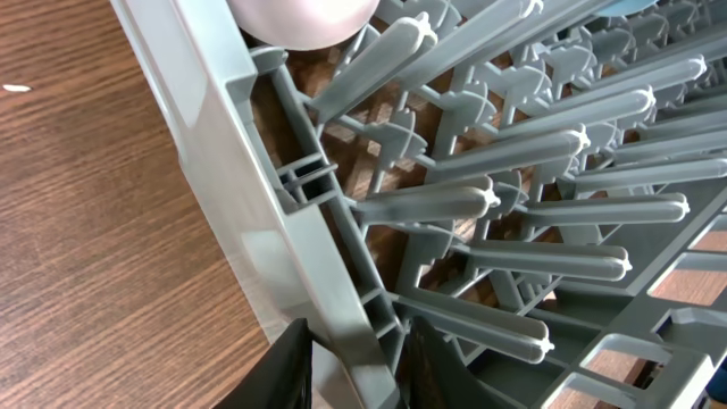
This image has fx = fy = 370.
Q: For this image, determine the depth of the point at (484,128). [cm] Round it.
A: 22 cm
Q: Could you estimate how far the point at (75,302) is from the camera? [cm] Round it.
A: 14 cm
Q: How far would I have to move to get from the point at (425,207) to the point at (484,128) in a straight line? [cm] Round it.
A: 10 cm
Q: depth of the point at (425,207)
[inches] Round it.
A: 5 in
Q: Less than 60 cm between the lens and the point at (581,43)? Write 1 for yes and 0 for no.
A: 1
